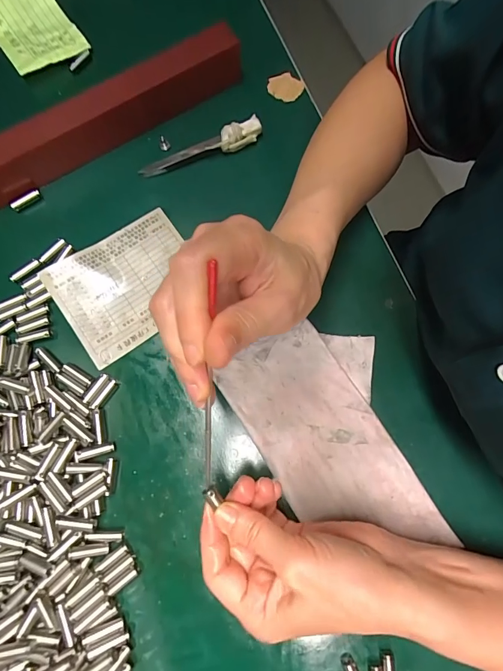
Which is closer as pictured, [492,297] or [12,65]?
[492,297]

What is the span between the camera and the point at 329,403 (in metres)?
0.28

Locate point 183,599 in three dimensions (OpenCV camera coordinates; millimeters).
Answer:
(-46, 178, 259)

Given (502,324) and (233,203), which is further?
(233,203)

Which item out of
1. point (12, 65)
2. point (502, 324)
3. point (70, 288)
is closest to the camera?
point (502, 324)

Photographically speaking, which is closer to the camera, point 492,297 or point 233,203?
point 492,297

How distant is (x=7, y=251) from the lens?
1.061 feet

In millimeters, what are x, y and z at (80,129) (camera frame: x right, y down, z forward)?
(-135, -162, 302)

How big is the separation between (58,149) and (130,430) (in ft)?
0.75

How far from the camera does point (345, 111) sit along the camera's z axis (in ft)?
0.91

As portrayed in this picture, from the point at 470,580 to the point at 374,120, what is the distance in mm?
291

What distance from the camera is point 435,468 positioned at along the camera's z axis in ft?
0.89

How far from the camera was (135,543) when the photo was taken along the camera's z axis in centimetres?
26.5

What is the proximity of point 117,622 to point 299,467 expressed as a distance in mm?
154

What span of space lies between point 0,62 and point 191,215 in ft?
0.70

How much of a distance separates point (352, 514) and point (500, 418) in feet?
0.42

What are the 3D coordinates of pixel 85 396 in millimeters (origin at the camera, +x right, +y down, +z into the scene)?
(-121, 44, 278)

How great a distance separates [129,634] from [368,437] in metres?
0.20

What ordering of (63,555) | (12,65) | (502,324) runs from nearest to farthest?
1. (502,324)
2. (63,555)
3. (12,65)

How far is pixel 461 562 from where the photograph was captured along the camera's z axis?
0.22m

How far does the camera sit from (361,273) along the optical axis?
30.8 centimetres

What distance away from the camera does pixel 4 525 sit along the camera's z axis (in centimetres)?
25.3

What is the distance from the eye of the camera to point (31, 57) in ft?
1.08
